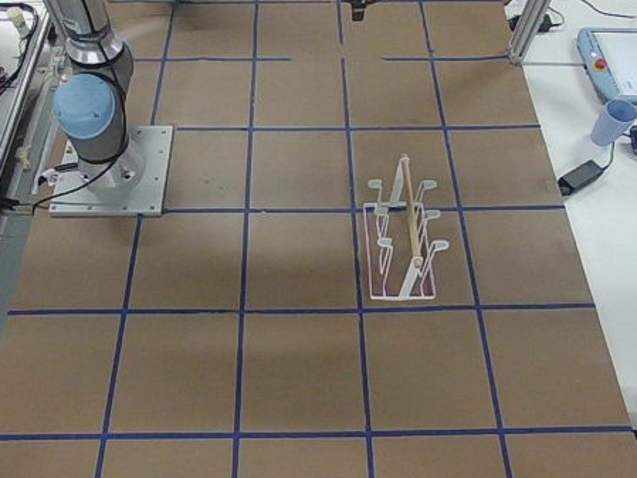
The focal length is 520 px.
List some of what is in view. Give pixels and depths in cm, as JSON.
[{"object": "white wire cup rack", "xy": [403, 258], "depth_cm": 111.8}, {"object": "black power adapter", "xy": [568, 182], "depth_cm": 127.4}]
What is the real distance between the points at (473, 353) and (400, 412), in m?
0.186
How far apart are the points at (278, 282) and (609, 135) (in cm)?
93.4
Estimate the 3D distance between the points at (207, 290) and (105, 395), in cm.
27.6
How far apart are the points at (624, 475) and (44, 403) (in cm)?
105.1
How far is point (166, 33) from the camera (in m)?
1.471
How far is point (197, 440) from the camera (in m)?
0.939
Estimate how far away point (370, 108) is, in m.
1.334
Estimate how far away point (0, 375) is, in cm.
100.0
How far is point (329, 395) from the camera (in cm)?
97.9
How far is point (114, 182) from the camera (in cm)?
117.3
